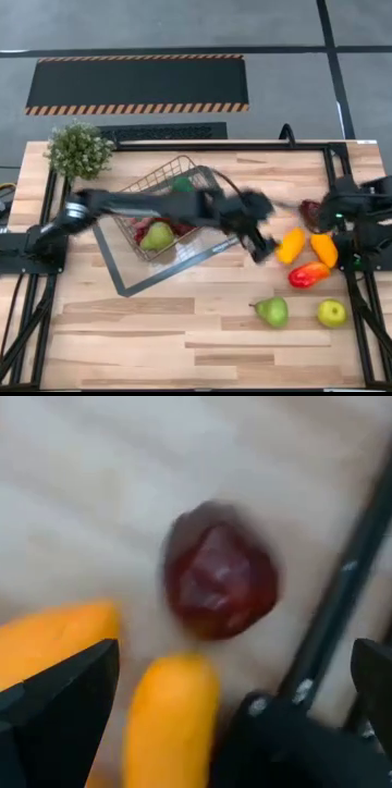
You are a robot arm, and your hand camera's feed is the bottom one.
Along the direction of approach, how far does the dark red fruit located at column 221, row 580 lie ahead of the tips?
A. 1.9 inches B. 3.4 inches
B. 3.4 inches

